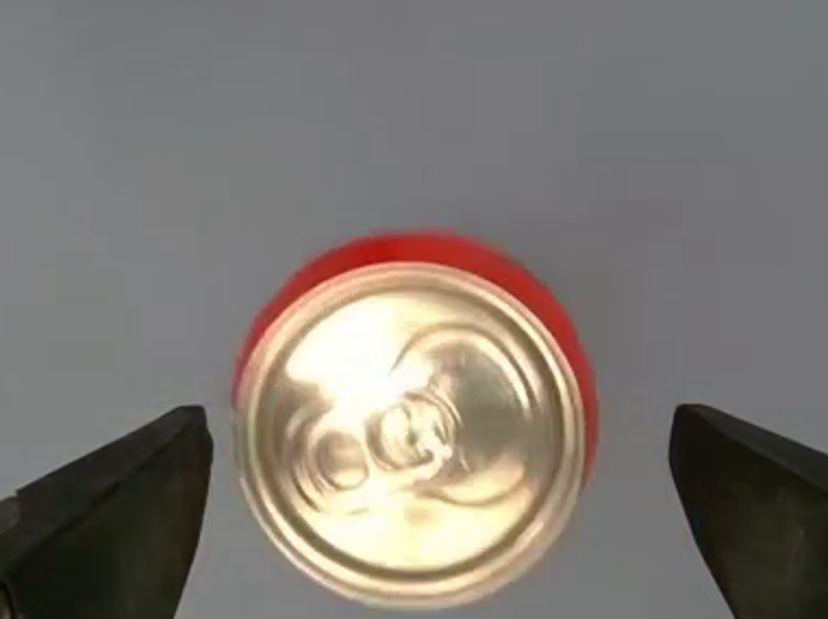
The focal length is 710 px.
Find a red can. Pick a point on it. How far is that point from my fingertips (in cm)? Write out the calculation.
Where the fingertips would meet: at (441, 444), depth ≈ 11.0 cm
Red can: at (414, 420), depth ≈ 12.0 cm
Ahead = object depth − fingertip depth = 12.0 − 11.0 = 1.0 cm
Right of the fingertips ≈ -0.4 cm
Down from the fingertips ≈ -0.2 cm
Distance = √(ahead² + right² + down²) = √(1.0² + (-0.4)² + (-0.2)²) = 1.1 cm
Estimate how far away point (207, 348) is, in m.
0.250
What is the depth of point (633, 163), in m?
0.242
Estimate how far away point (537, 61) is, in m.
0.236
